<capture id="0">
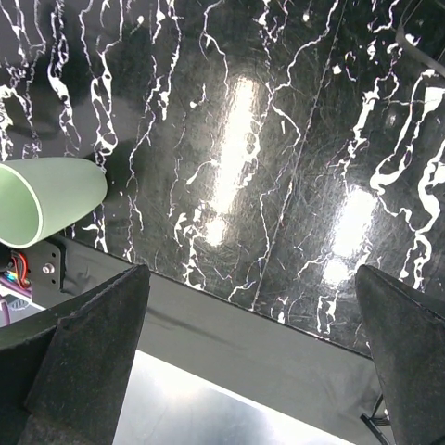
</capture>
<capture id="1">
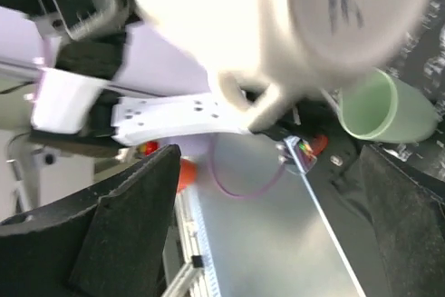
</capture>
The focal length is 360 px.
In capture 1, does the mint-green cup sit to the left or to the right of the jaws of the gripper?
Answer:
Right
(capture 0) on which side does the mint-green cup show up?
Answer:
Left
